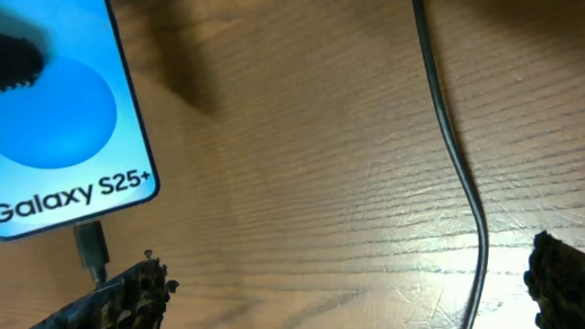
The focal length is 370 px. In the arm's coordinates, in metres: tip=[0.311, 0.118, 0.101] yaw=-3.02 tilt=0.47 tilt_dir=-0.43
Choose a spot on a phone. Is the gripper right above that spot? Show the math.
Phone: at (66, 169)
Where the gripper would land: (416, 178)
Offset right in the image ≈ -0.147 m
Offset up in the image ≈ 0.010 m
Image right, in the arm's axes = (cos(yaw), sin(yaw)) = (cos(-3.02), sin(-3.02)) = (-0.993, -0.121)
Image up, in the arm's axes = (-sin(yaw), cos(yaw)) = (0.121, -0.993)
Move = offset right × image right + offset up × image up = -0.147 × (-0.993, -0.121) + 0.010 × (0.121, -0.993) = (0.147, 0.008) m
Goal = tip + move = (0.311, 0.118) + (0.147, 0.008) = (0.458, 0.126) m
Length of the move = √(0.147² + 0.008²) = 0.147 m
Lined up (within 0.02 m)? 0.147 ≥ 0.02, so no
